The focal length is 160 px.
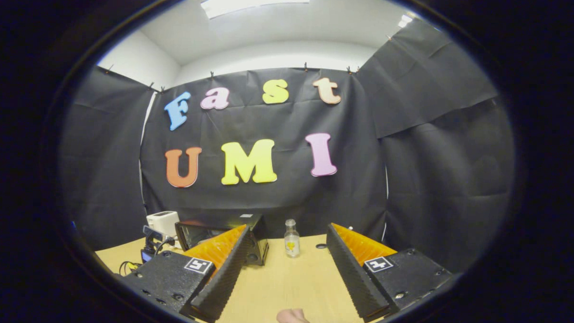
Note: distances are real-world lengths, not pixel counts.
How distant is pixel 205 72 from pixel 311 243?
2134mm

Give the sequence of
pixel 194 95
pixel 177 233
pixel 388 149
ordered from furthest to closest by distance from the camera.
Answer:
1. pixel 194 95
2. pixel 388 149
3. pixel 177 233

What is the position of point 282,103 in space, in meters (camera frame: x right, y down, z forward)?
(-0.031, -0.478, 1.048)

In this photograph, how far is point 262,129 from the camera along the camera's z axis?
1.003 meters

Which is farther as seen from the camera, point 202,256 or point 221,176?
point 221,176

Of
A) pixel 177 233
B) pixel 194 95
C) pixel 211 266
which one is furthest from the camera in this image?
pixel 194 95

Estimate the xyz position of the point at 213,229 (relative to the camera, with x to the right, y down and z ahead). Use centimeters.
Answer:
(-26.1, 27.2, 44.8)

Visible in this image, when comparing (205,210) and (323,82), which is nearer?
(205,210)

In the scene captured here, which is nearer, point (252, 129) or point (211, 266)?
point (211, 266)

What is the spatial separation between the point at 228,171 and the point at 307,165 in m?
0.500

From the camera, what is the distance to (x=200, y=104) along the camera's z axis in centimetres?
100.9

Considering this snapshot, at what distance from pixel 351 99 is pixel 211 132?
1078 millimetres

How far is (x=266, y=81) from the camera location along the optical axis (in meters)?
1.090

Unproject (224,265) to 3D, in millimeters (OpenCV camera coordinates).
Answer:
(-39, 74, 69)

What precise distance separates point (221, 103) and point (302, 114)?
0.619 m

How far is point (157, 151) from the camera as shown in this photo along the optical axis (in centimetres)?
90.4

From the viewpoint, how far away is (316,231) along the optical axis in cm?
86.5

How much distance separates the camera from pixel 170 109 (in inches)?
38.40

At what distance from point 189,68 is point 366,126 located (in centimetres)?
235.7

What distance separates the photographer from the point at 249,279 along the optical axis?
354 mm

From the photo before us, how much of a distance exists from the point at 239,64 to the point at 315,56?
82.4 cm

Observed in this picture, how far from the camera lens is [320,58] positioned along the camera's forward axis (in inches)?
49.88

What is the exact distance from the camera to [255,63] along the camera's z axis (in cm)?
123.5
